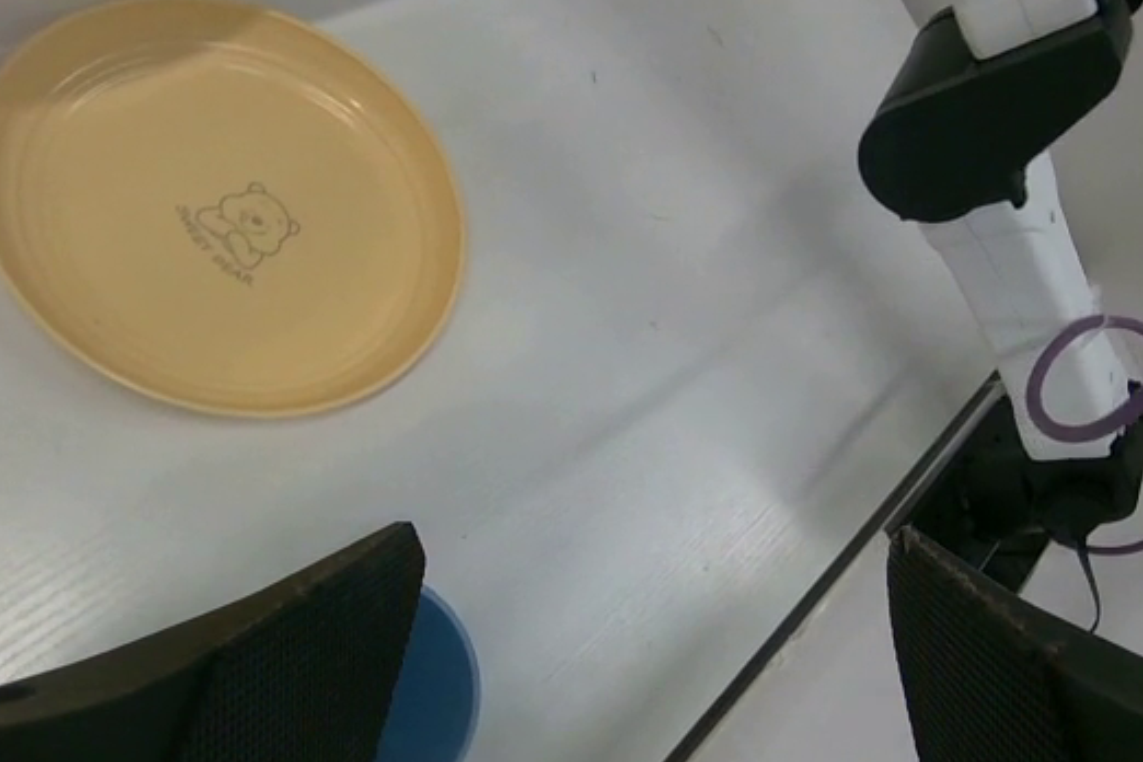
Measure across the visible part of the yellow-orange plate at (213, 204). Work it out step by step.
Physical size ≈ 19.5 cm
Edges: (223, 1), (223, 412)
Size in the image = 412 - 1 = 411 px
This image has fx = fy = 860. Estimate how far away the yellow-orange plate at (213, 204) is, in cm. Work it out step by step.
Depth = focal length * physical size / size in the image = 860 * 19.5 / 411 = 40.8 cm
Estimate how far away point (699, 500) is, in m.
0.510
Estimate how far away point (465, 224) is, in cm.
45.6
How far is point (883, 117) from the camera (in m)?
0.377
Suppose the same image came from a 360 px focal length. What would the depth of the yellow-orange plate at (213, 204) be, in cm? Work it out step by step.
Depth = focal length * physical size / size in the image = 360 * 19.5 / 411 = 17.1 cm
